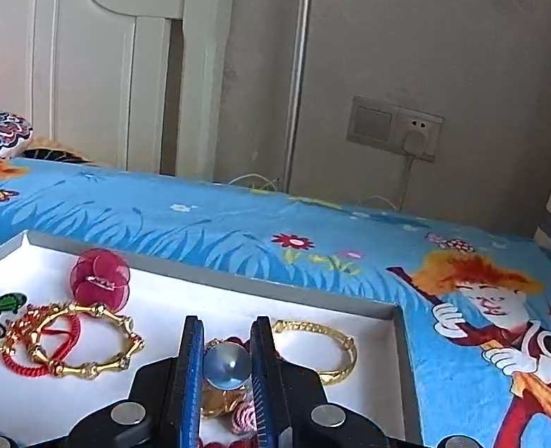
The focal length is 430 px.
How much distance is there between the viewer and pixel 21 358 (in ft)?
0.73

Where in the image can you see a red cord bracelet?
(29, 369)

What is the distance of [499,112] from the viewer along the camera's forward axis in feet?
2.39

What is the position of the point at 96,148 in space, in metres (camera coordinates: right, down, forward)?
(-0.422, -0.180, 0.957)

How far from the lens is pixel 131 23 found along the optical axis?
82.2 centimetres

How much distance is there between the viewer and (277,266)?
1.250ft

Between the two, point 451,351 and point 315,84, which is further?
point 315,84

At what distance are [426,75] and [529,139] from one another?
0.776ft

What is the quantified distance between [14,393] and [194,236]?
240mm

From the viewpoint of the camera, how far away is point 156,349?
25.6 cm

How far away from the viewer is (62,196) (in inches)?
17.39

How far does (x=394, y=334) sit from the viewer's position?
10.97 inches

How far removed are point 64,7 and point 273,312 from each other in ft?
3.08

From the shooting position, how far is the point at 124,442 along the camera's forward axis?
0.213 ft

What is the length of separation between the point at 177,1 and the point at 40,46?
415 mm

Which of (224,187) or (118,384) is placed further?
(224,187)

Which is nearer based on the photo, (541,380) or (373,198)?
(541,380)

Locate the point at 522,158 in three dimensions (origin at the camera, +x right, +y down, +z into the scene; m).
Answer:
(0.484, -0.124, 0.741)
